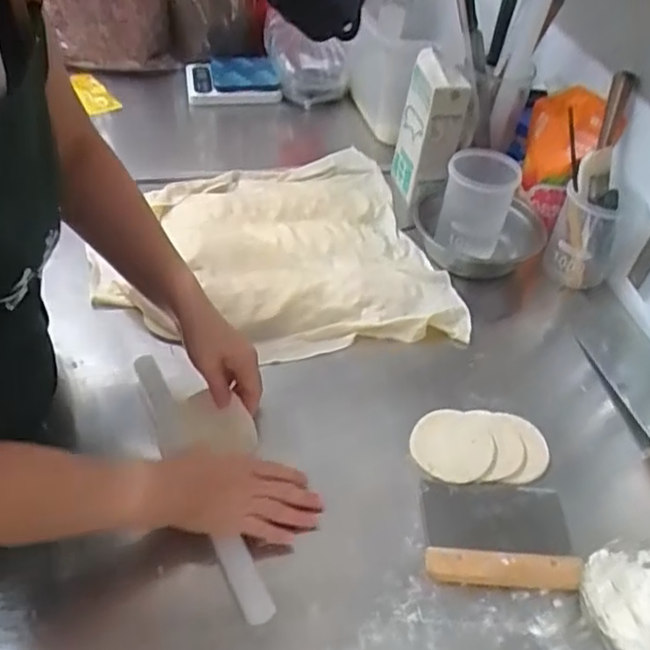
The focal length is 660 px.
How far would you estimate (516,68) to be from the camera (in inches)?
37.04

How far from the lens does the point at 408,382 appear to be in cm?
80.5

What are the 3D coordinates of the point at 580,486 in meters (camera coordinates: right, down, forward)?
(0.365, 0.231, 0.942)

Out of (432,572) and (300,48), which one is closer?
(432,572)

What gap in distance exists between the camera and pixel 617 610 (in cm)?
58.2

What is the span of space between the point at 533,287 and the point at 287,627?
0.602 m

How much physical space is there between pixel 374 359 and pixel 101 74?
2.669ft

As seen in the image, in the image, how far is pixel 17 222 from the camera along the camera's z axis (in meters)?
0.461

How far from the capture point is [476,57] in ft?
3.057

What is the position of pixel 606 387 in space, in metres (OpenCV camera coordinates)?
(0.398, 0.089, 0.935)

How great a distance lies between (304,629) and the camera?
578 millimetres

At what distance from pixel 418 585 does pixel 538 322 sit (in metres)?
0.508

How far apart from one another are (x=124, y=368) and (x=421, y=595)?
402 mm

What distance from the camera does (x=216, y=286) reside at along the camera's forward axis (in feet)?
2.722

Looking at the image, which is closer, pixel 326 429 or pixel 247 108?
pixel 326 429

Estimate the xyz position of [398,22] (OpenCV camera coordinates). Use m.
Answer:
(0.139, -0.576, 1.268)

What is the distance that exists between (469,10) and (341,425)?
0.593 m

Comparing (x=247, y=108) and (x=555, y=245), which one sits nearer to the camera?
(x=555, y=245)

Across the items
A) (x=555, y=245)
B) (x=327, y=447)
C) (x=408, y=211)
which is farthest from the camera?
(x=408, y=211)

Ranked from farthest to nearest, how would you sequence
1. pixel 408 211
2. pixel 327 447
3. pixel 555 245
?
1. pixel 408 211
2. pixel 555 245
3. pixel 327 447

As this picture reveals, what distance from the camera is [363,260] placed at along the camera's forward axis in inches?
34.67

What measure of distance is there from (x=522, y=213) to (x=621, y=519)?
438 mm

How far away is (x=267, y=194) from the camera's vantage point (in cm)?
104.5
